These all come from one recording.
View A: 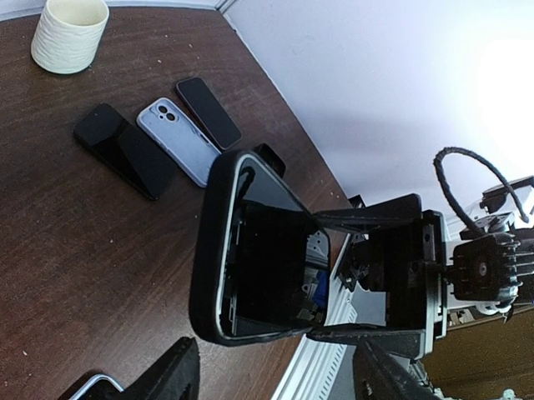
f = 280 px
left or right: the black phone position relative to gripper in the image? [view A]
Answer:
left
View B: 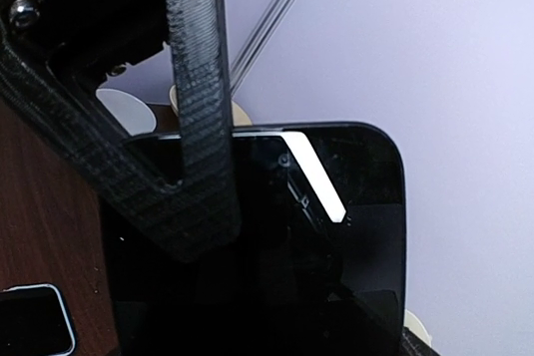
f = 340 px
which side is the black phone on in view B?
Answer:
left
